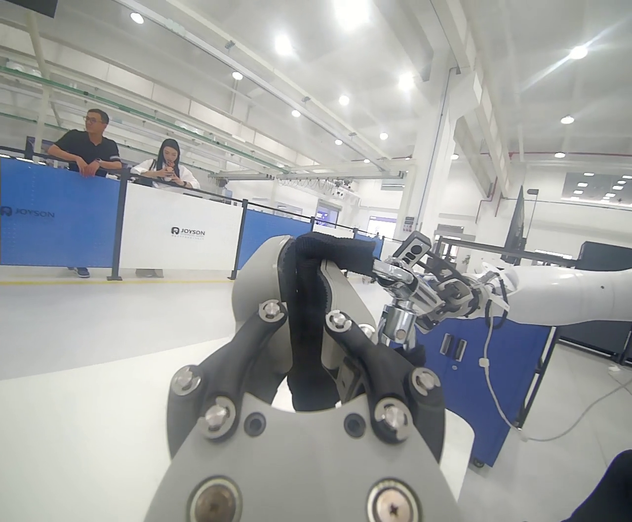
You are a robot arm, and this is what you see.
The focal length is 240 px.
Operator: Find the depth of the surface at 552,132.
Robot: I'd say 170.4 in.
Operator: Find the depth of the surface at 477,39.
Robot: I'd say 120.1 in.
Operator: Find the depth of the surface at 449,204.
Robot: I'd say 247.8 in.
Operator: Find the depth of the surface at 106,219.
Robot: I'd say 92.6 in.
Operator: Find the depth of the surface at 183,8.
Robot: I'd say 111.9 in.
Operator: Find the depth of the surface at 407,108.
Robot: I'd say 171.8 in.
